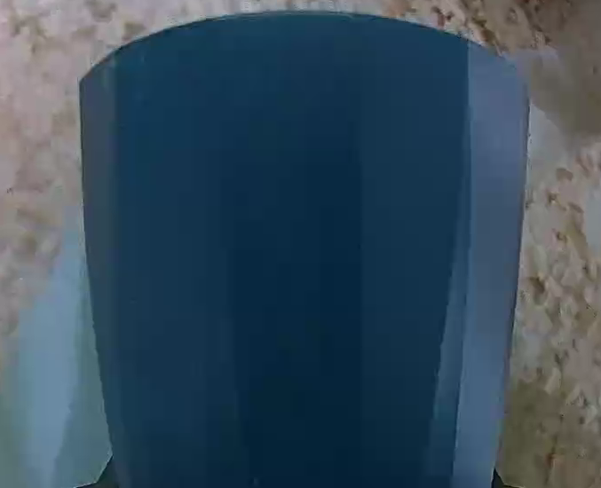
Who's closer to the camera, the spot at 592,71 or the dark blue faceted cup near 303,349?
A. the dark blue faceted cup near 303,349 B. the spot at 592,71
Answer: A
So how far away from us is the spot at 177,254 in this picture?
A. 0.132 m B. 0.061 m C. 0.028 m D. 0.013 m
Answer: B
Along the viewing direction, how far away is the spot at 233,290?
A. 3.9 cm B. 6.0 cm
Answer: B
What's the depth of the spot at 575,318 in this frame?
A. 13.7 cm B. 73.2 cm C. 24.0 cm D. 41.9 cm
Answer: A
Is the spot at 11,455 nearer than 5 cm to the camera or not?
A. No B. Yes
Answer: A
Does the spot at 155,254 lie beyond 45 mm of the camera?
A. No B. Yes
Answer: B
